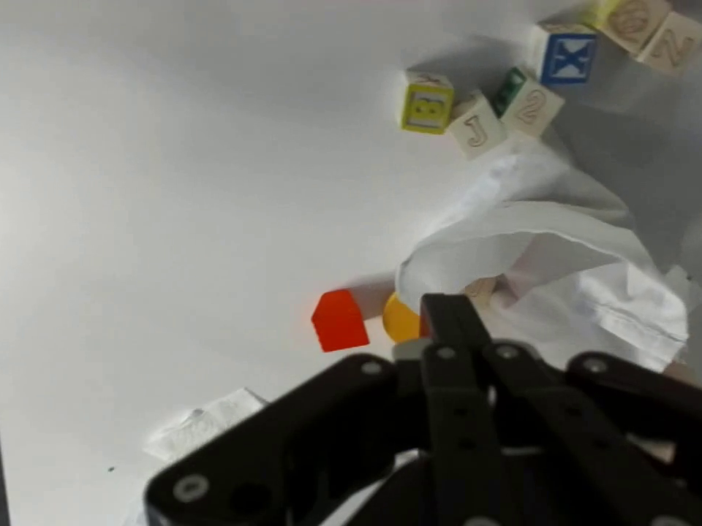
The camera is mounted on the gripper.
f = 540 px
Input: How much distance lies between pixel column 259, row 227 and pixel column 319, row 247, point to point, in cm? Roughly is fine. Just the number.
Output: 5
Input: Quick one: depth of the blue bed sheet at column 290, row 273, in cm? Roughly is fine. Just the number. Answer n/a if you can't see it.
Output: n/a
Input: Find the bag and give the pixel. Answer n/a if you can't see it.
Output: column 625, row 310
Input: Checking: how far is pixel column 385, row 231 from my camera right now, in cm? Roughly is fine. Just the number.
Output: 43
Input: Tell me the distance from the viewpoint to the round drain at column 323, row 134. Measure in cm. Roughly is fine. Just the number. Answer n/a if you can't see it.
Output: n/a
